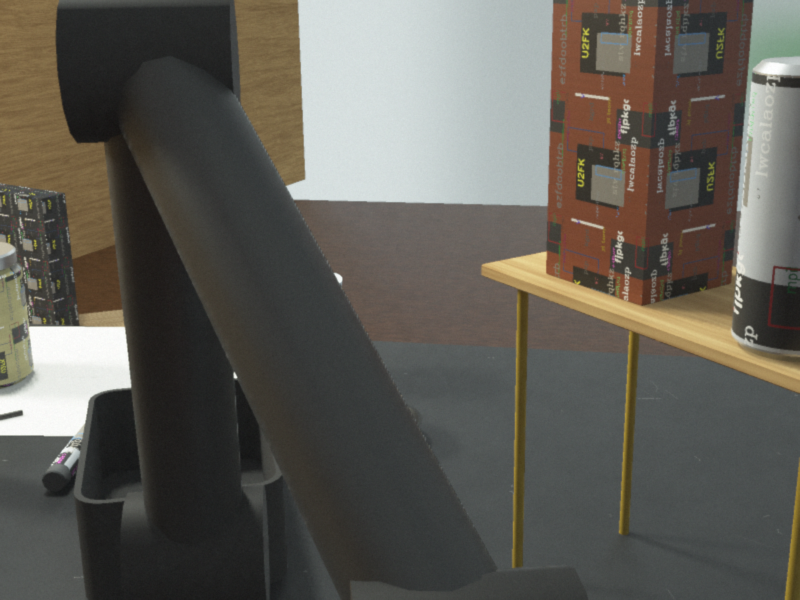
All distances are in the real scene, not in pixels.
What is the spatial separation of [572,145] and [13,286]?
63.2 centimetres

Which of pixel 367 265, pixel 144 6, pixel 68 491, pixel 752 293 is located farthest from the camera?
pixel 367 265

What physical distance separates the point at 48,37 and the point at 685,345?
13.901 feet

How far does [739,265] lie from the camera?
20.04 inches

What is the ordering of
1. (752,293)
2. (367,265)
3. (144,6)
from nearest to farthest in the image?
(144,6), (752,293), (367,265)

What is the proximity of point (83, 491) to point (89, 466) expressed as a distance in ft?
0.173

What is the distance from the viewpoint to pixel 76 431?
3.101 feet

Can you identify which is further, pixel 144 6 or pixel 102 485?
pixel 102 485

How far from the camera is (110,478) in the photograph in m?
0.852

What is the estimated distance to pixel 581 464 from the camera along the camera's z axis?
0.870 m

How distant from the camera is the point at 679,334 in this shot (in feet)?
1.768

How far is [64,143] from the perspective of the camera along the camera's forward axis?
448.2cm

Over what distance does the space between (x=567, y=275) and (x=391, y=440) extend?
312 mm

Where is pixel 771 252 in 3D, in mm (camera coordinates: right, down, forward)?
(167, -21, 487)

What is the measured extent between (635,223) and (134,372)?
270 millimetres

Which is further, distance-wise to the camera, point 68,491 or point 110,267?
point 110,267

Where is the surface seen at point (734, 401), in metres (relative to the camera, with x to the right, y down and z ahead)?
(0.305, 0.092, 0.988)

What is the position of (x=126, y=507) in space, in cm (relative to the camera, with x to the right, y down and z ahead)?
(-13.1, 9.9, 51.9)

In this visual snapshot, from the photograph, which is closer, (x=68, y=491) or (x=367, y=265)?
(x=68, y=491)

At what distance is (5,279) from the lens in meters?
1.018

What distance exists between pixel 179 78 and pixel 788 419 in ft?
2.321

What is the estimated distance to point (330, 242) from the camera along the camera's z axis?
4812mm

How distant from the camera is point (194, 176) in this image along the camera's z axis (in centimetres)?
39.1
